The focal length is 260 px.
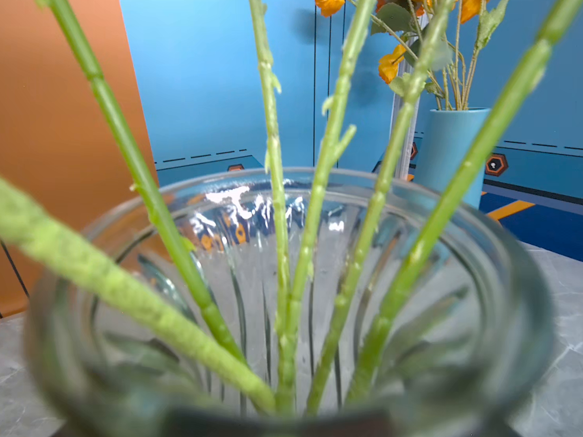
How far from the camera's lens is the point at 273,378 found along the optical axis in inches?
5.32

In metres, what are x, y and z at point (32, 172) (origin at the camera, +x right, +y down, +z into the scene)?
(-0.340, -0.056, 0.339)

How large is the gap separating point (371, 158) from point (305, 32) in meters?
0.327

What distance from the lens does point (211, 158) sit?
0.466 meters

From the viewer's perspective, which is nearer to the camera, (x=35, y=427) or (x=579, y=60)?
(x=35, y=427)

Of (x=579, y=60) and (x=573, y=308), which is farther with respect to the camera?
(x=579, y=60)

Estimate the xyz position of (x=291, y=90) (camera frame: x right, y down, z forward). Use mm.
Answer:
(-2, -231, 514)

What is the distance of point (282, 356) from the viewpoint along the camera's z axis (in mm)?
92

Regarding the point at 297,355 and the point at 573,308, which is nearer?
the point at 297,355

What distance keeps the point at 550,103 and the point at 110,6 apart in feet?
2.310

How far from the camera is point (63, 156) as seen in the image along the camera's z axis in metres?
0.351

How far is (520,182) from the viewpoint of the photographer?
0.535 metres

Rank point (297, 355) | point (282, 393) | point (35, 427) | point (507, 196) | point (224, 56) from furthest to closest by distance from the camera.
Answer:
point (507, 196) > point (224, 56) > point (35, 427) > point (297, 355) > point (282, 393)

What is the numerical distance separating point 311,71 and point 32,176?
1.567ft

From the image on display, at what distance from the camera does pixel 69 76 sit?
33.2 cm

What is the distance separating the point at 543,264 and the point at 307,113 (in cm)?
47.2

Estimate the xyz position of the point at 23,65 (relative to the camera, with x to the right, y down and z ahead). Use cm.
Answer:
(-31.8, -17.0, 30.6)

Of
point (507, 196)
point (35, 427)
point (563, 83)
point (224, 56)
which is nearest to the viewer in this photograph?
point (35, 427)

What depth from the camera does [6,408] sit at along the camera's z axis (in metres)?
0.236

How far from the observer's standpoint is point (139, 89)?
377 millimetres

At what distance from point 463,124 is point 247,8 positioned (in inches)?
14.35

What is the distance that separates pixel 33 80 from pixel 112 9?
12.7cm

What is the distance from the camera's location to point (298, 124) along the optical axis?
0.546 metres
